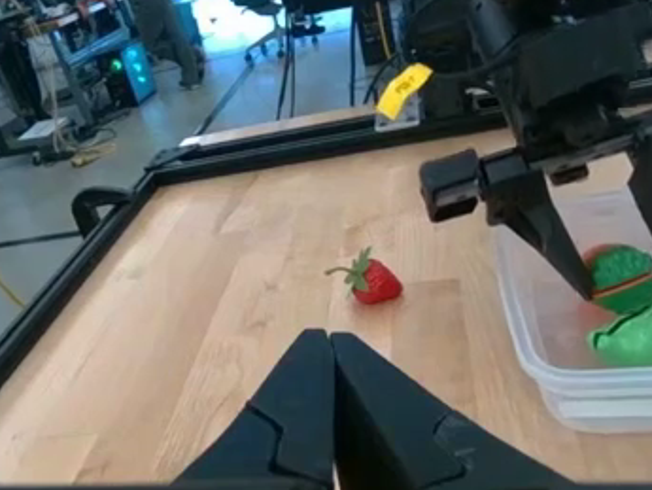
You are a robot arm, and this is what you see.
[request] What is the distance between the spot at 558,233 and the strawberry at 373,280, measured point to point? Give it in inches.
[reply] 5.4 in
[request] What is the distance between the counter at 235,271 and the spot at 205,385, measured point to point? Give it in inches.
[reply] 5.7 in
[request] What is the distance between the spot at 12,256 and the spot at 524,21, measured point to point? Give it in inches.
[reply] 115.9 in
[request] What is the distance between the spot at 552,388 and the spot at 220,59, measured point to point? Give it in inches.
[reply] 202.2 in
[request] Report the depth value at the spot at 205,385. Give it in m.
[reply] 0.407 m
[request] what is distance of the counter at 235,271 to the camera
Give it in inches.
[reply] 21.0 in
